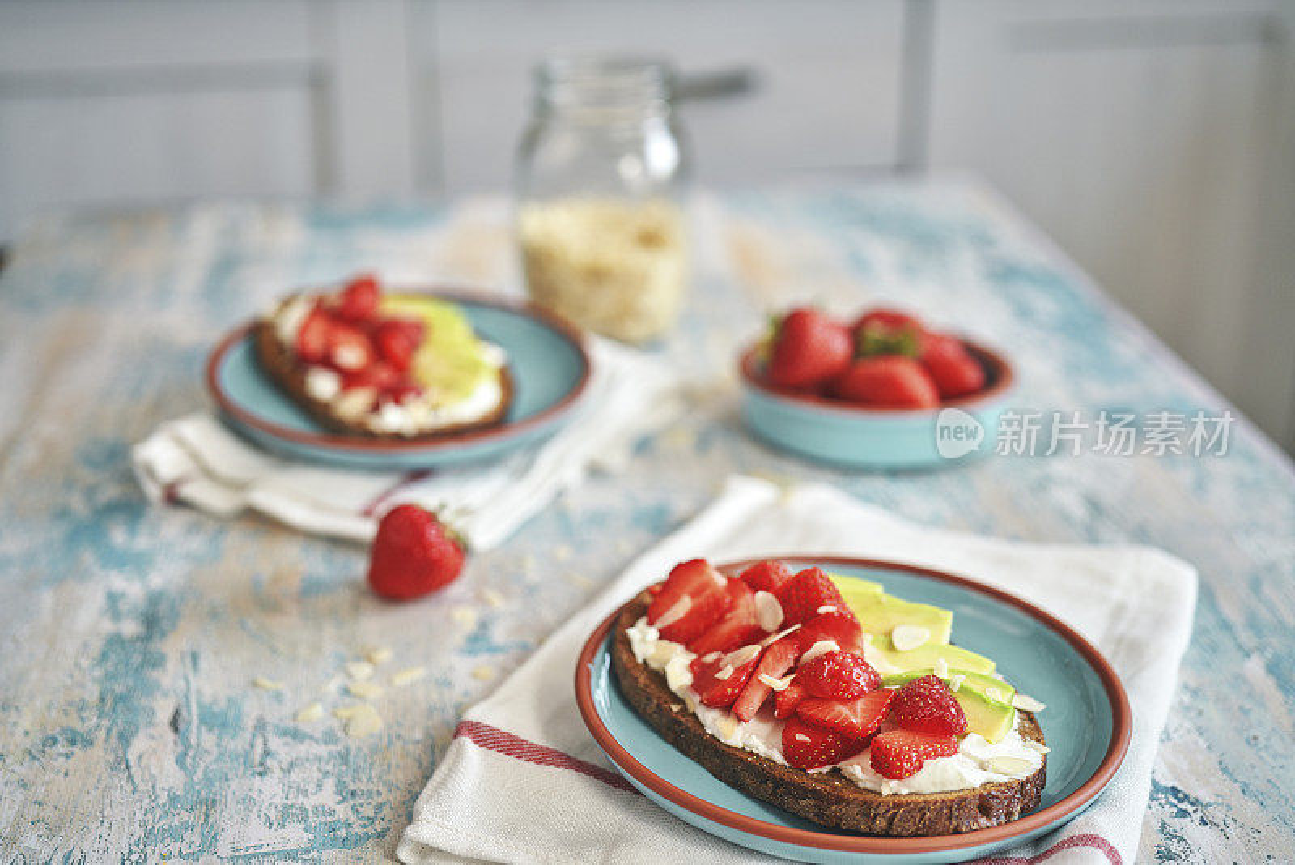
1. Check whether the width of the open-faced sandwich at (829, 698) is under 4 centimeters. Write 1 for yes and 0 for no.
0
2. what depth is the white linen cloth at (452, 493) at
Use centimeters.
92.6
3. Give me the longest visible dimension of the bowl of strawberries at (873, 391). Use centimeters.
12.9
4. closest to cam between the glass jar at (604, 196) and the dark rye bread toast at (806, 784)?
dark rye bread toast
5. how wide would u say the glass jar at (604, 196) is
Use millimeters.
92
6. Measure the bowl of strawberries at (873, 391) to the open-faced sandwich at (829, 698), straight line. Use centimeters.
27.7
